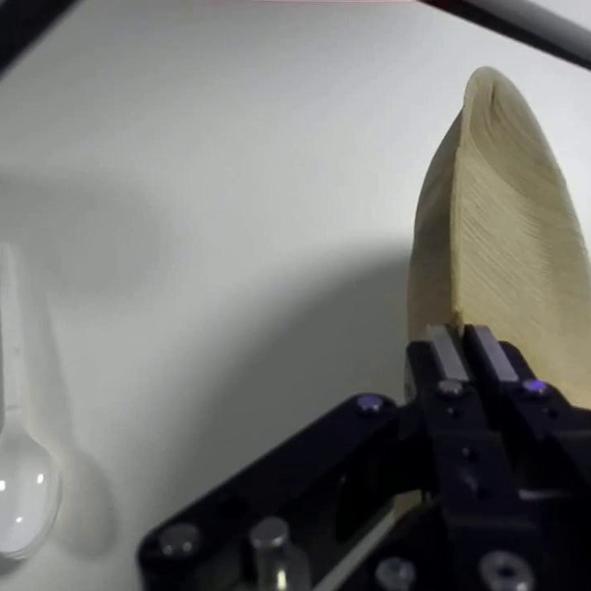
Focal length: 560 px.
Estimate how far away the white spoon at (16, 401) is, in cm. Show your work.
Actual size ≈ 16.2 cm
Edges: (16, 254), (16, 558)
Apparent size = 558 − 254 = 304 px
Distance from the camera = focal length × actual size / apparent size = 560 × 16.2 / 304 = 29.8 cm
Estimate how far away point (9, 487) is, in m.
0.28
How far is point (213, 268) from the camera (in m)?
0.34
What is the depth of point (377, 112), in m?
0.40
